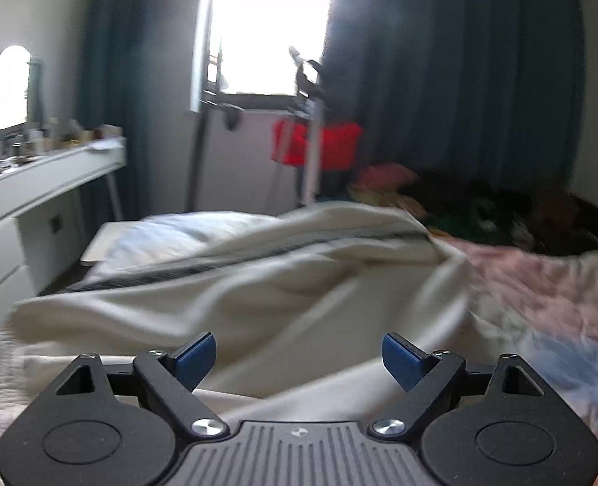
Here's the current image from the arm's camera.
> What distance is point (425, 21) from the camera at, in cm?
121 cm
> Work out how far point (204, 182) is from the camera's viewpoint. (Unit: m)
1.64 m
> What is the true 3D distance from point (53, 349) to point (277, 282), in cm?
27 cm
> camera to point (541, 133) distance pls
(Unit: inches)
53 in
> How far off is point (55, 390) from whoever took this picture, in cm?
6 cm
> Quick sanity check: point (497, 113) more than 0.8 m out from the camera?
yes
